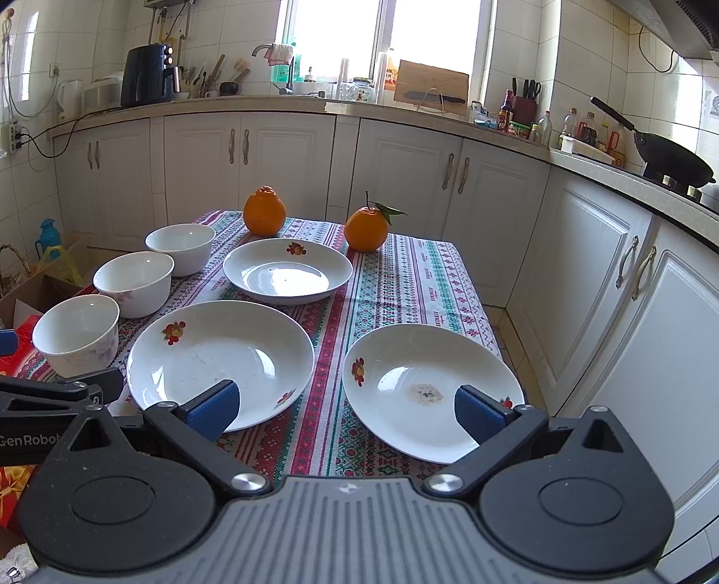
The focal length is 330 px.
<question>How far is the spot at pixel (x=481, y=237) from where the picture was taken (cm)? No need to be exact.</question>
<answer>The depth is 125 centimeters.</answer>
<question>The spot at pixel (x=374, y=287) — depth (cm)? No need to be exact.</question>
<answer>51 centimeters or so.</answer>
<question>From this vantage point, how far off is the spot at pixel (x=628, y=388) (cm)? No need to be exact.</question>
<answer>Close to 57 centimeters.</answer>
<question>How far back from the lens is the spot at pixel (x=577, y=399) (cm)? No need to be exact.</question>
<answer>77 centimeters, roughly.</answer>
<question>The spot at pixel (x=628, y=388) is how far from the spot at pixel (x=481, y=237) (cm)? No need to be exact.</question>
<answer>Around 84 centimeters, point to point.</answer>
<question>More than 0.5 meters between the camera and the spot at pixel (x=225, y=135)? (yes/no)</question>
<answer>yes</answer>
